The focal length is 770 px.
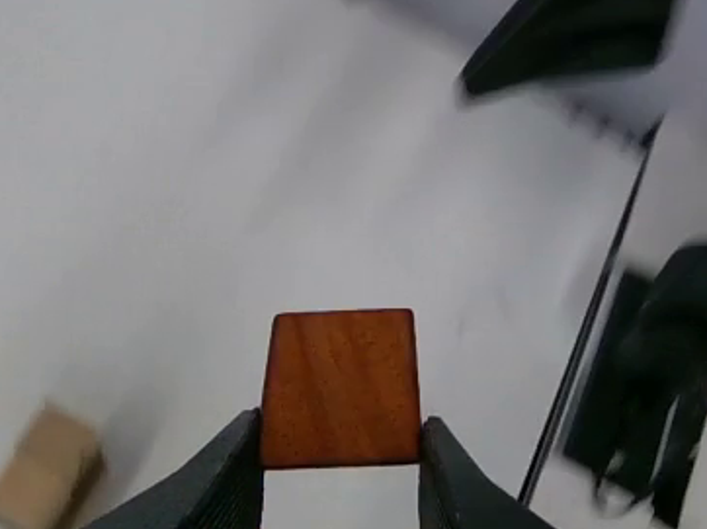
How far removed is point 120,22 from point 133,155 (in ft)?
0.487

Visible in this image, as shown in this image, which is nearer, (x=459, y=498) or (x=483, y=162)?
(x=459, y=498)

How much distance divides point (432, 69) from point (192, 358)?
1.281 feet

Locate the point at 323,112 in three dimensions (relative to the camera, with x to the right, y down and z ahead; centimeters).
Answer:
(-2.7, -13.7, 71.0)

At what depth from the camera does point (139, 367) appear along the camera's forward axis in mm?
545

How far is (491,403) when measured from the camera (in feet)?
1.949

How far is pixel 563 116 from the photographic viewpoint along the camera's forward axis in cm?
78.2

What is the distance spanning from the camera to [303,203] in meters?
0.652

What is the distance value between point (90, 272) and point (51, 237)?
4.2cm

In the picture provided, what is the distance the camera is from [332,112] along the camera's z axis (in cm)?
71.3

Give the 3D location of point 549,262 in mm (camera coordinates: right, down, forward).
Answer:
(175, -1, 681)

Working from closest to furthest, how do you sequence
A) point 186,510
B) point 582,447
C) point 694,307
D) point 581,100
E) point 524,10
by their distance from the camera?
point 186,510 → point 524,10 → point 694,307 → point 582,447 → point 581,100

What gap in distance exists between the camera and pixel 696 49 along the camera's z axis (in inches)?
27.20

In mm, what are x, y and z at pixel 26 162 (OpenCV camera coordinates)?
(-256, -79, 612)

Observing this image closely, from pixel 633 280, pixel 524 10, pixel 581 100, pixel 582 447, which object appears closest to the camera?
pixel 524 10

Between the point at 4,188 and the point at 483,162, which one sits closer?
the point at 4,188

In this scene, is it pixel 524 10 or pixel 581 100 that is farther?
pixel 581 100

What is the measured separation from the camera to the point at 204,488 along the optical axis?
3.95 inches

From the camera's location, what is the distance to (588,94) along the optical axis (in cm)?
76.8

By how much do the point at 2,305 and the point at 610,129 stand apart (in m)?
0.589

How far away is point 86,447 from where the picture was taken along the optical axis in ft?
1.340

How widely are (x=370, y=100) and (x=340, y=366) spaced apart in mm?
609

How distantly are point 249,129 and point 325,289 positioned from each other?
6.56 inches
